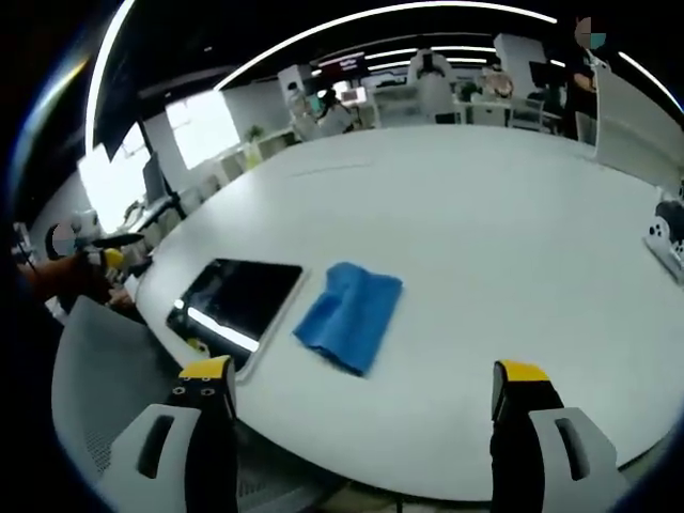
### Estimate the true distance between the point at (429, 126) and the point at (282, 88). (Unit: centimetres) Number only.
632.9

### Give me the range from the camera to the point at (491, 338). (Unit: centimetres) Number only.
15.7

### Find the distance between the point at (419, 447) and the camera. (Unit: centimetres) Number only.
11.0

